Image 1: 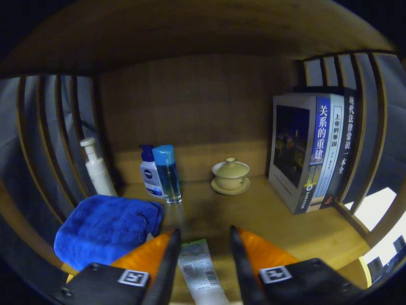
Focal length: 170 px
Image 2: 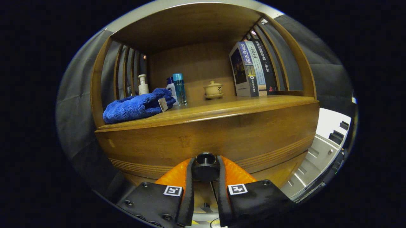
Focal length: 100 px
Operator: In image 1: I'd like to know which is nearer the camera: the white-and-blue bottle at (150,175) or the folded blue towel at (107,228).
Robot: The folded blue towel.
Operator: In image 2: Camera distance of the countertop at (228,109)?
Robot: 14.5 centimeters.
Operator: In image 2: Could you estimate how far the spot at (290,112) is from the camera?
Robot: 13.8 centimeters.
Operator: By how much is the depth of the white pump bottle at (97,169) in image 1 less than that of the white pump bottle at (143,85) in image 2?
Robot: 6.3 centimeters.
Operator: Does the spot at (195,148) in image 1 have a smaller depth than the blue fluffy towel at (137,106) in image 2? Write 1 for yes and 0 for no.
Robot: 0
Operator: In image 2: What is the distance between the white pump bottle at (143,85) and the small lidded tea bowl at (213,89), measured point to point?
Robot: 29.7 centimeters.
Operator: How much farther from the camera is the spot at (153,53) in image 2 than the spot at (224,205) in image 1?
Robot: 9.4 centimeters.
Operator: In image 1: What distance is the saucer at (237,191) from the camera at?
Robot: 34.2 centimeters.
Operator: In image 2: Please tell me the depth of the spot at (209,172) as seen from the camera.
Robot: 10.9 centimeters.
